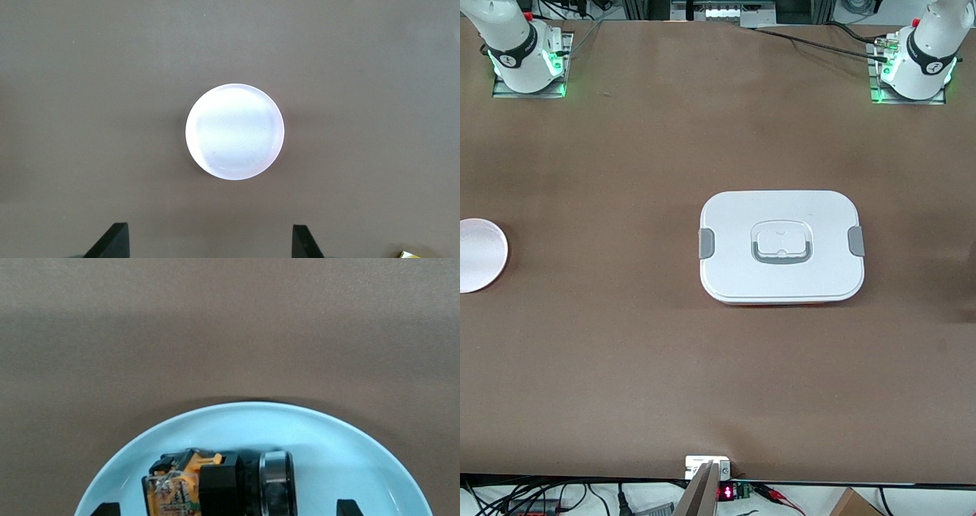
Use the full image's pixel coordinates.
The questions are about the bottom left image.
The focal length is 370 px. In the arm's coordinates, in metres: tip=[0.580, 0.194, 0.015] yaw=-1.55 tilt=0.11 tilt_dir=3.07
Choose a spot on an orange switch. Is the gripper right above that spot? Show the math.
Orange switch: pixel (218, 497)
Where the gripper would land: (231, 508)
Offset right in the image ~ -0.004 m
Offset up in the image ~ 0.010 m
Image right, in the arm's axes = (cos(yaw), sin(yaw)) = (cos(-1.55), sin(-1.55)) = (0.021, -1.000)
Image up, in the arm's axes = (-sin(yaw), cos(yaw)) = (1.000, 0.021)
Move = offset right * image right + offset up * image up = -0.004 * (0.021, -1.000) + 0.010 * (1.000, 0.021) = (0.010, 0.004) m
New position = tip + move = (0.580, 0.194) + (0.010, 0.004) = (0.590, 0.198) m
Distance to move = sqrt(0.010**2 + 0.004**2) = 0.011 m
Lined up (within 0.02 m)? 0.011 < 0.02, so yes
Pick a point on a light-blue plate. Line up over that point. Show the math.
Light-blue plate: pixel (354, 456)
Where the gripper would land: (231, 508)
Offset right in the image ~ 0.060 m
Offset up in the image ~ 0.016 m
Image right, in the arm's axes = (cos(yaw), sin(yaw)) = (cos(-1.55), sin(-1.55)) = (0.021, -1.000)
Image up, in the arm's axes = (-sin(yaw), cos(yaw)) = (1.000, 0.021)
Move = offset right * image right + offset up * image up = 0.060 * (0.021, -1.000) + 0.016 * (1.000, 0.021) = (0.017, -0.060) m
New position = tip + move = (0.580, 0.194) + (0.017, -0.060) = (0.597, 0.134) m
Distance to move = sqrt(0.017**2 + (-0.060)**2) = 0.062 m
Lined up before the move (within 0.02 m)? 0.062 >= 0.02, so no
